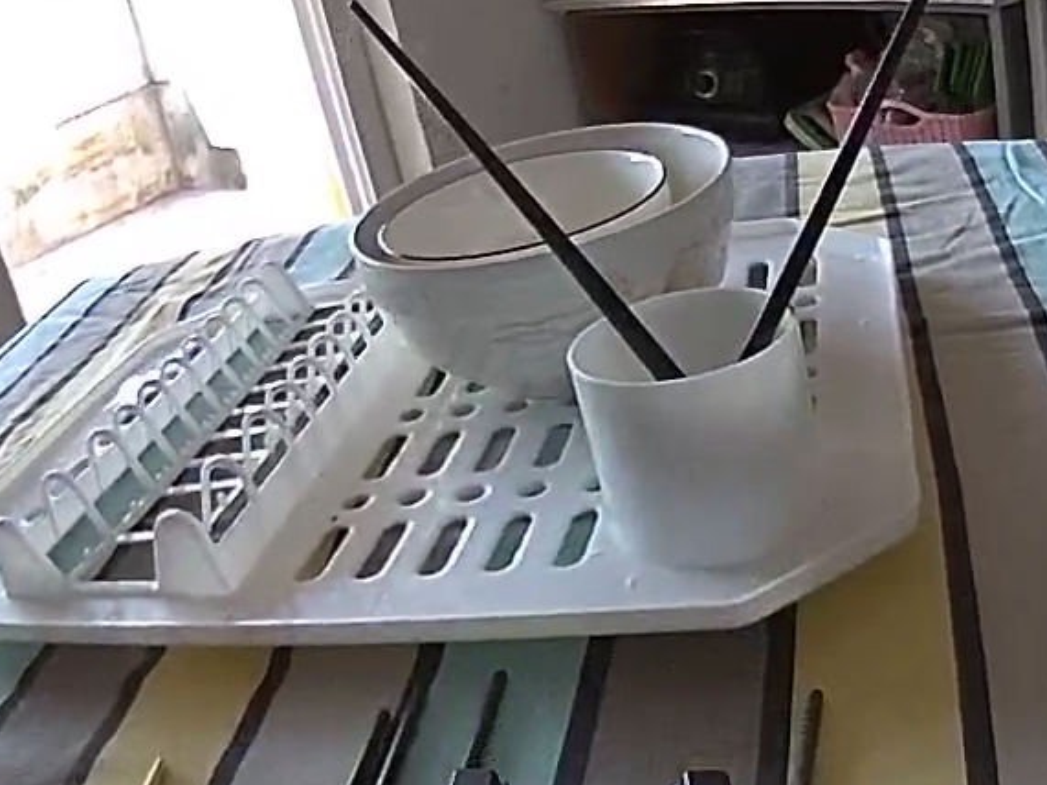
If we cropped this photo down to only its left half, would the white cup still be in it? no
Dragging the white cup to the left in the image: toward the centre or away from the centre? toward the centre
